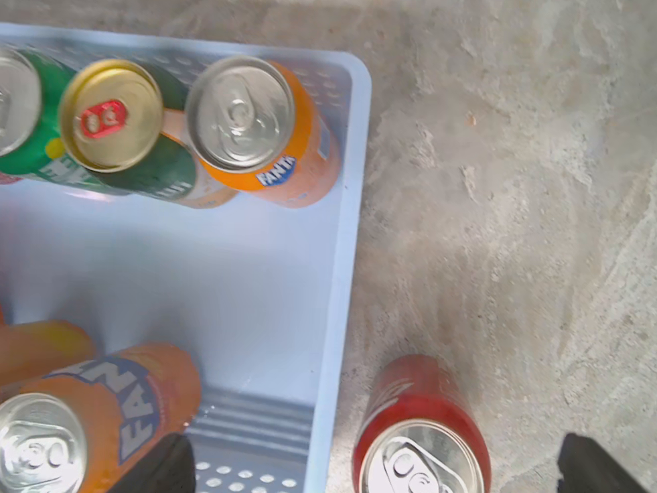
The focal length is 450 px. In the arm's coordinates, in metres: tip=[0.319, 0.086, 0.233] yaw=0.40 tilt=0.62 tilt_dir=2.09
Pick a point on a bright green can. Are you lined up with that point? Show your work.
Bright green can: pixel (3, 88)
Where the gripper would land if lowered straight down: (404, 329)
Gap right in the picture ~ -0.206 m
Gap up in the picture ~ 0.123 m
Picture right, in the arm's axes = (cos(yaw), sin(yaw)) = (cos(0.40), sin(0.40)) = (0.921, 0.389)
Picture up, in the arm's axes = (-sin(yaw), cos(yaw)) = (-0.389, 0.921)
Move = gap right * picture right + gap up * picture up = -0.206 * (0.921, 0.389) + 0.123 * (-0.389, 0.921) = (-0.238, 0.033) m
Target = tip + move = (0.319, 0.086) + (-0.238, 0.033) = (0.081, 0.119) m
Length of the move = sqrt((-0.238)**2 + 0.033**2) = 0.240 m
Lined up (within 0.02 m)? 0.240 >= 0.02, so no
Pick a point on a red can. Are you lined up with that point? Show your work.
Red can: pixel (423, 471)
Where the gripper would land if lowered straight down: (404, 329)
Gap right in the picture ~ 0.011 m
Gap up in the picture ~ -0.044 m
Picture right, in the arm's axes = (cos(yaw), sin(yaw)) = (cos(0.40), sin(0.40)) = (0.921, 0.389)
Picture up, in the arm's axes = (-sin(yaw), cos(yaw)) = (-0.389, 0.921)
Move = gap right * picture right + gap up * picture up = 0.011 * (0.921, 0.389) + (-0.044) * (-0.389, 0.921) = (0.027, -0.036) m
Target = tip + move = (0.319, 0.086) + (0.027, -0.036) = (0.346, 0.050) m
Length of the move = sqrt(0.027**2 + (-0.036)**2) = 0.045 m
Lined up (within 0.02 m)? 0.045 >= 0.02, so no
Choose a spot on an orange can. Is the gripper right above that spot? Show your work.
Orange can: pixel (66, 437)
Where the gripper would land if lowered straight down: (404, 329)
Gap right in the picture ~ -0.157 m
Gap up in the picture ~ -0.037 m
Picture right, in the arm's axes = (cos(yaw), sin(yaw)) = (cos(0.40), sin(0.40)) = (0.921, 0.389)
Picture up, in the arm's axes = (-sin(yaw), cos(yaw)) = (-0.389, 0.921)
Move = gap right * picture right + gap up * picture up = -0.157 * (0.921, 0.389) + (-0.037) * (-0.389, 0.921) = (-0.130, -0.095) m
Target = tip + move = (0.319, 0.086) + (-0.130, -0.095) = (0.189, -0.009) m
Length of the move = sqrt((-0.130)**2 + (-0.095)**2) = 0.161 m
Lined up (within 0.02 m)? 0.161 >= 0.02, so no
